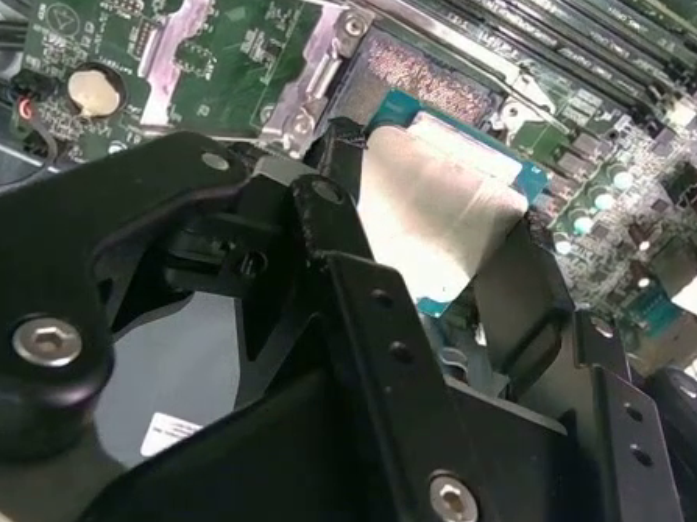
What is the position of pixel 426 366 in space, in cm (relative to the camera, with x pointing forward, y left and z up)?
(7.8, -1.0, -1.3)

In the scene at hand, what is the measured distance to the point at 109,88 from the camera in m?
0.244

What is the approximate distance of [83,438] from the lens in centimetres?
6.6

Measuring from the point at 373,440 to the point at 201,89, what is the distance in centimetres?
21.1

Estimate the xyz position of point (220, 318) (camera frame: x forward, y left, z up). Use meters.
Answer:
(0.254, 0.051, -0.023)

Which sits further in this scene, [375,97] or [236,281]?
[375,97]

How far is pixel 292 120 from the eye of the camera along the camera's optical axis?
0.811 feet

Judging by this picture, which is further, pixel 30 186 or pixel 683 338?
pixel 683 338

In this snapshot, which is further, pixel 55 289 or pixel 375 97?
pixel 375 97

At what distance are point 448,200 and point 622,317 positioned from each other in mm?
203

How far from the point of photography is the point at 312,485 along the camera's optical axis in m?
0.067

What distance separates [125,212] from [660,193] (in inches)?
9.55

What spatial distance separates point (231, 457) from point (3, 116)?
264 millimetres

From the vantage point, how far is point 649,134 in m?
0.227

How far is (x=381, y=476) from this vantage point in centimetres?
6.3

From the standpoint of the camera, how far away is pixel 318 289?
9.0 centimetres

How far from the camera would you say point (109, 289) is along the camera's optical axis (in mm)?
86
